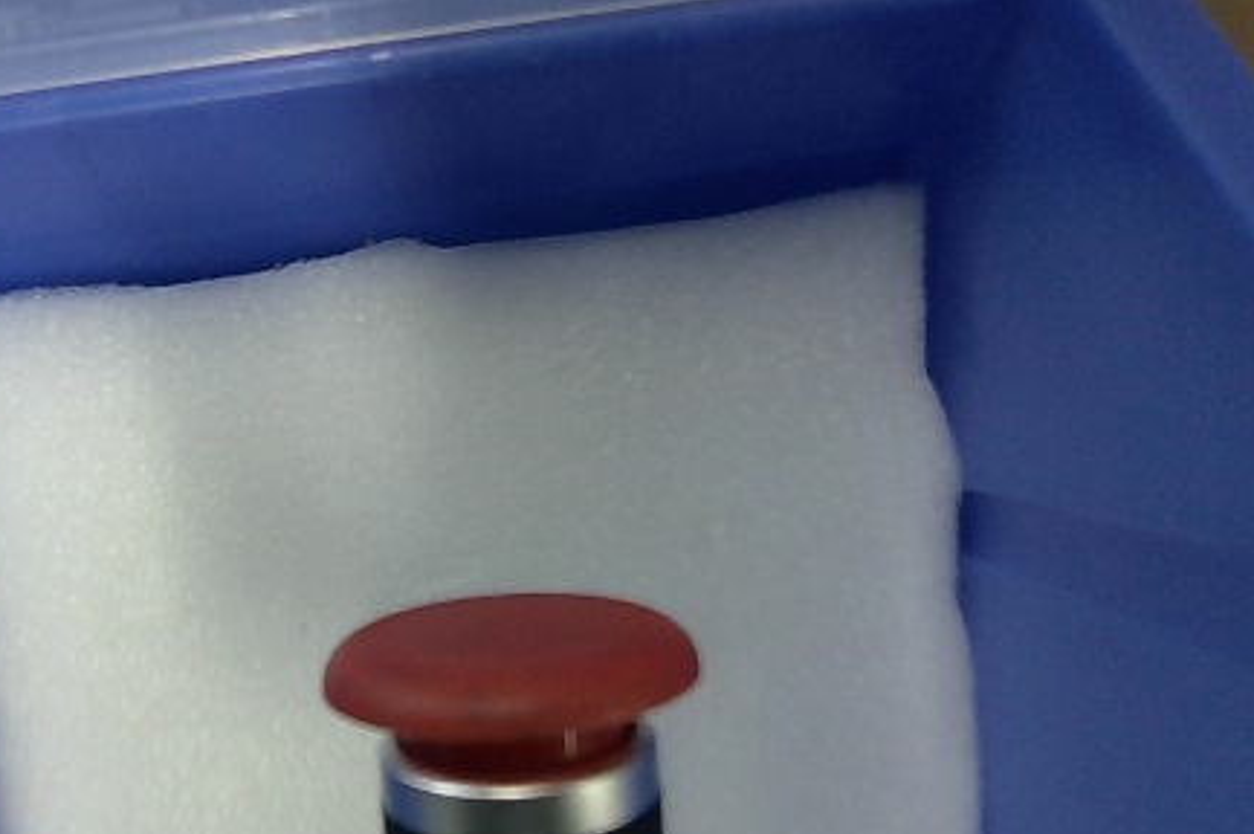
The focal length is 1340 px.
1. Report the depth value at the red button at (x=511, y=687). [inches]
5
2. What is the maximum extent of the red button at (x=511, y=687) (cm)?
4
